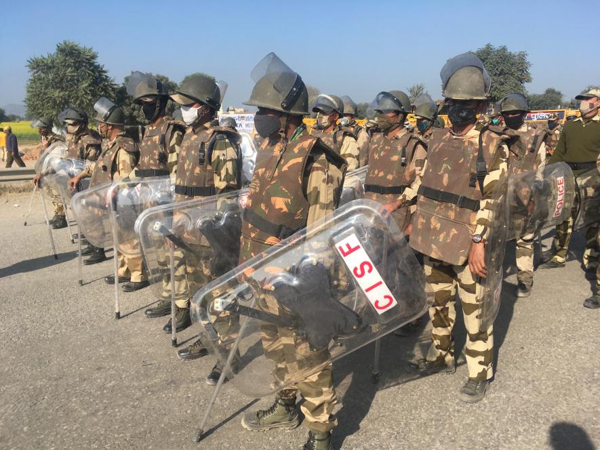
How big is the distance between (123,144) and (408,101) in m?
3.72

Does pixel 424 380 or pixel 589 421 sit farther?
pixel 424 380

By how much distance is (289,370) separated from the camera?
2.65m

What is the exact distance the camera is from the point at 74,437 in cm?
309

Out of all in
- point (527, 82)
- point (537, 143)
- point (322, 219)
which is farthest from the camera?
point (527, 82)

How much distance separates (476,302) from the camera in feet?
11.1

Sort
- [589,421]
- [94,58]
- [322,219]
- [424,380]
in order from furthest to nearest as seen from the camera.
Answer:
[94,58]
[424,380]
[589,421]
[322,219]

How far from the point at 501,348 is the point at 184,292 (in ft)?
9.84

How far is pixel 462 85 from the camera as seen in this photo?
319cm

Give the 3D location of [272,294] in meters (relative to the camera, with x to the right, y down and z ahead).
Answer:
(-0.15, 0.38, 2.48)

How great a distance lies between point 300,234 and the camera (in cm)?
250

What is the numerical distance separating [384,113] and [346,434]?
3.23 m

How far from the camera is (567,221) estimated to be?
6.27 meters

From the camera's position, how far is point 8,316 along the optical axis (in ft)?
16.9

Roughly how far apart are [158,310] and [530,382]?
3.77 meters

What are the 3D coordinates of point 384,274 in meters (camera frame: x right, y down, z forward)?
(0.45, 0.26, 2.41)

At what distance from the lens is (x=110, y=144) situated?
19.7 feet

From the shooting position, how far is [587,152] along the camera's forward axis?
596 cm

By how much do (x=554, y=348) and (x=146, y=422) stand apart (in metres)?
3.54

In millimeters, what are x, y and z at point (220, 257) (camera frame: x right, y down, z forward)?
(-681, 280, 3838)

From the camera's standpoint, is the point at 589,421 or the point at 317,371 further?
the point at 589,421

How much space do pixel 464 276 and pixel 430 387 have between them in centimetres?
95

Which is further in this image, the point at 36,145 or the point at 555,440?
the point at 36,145
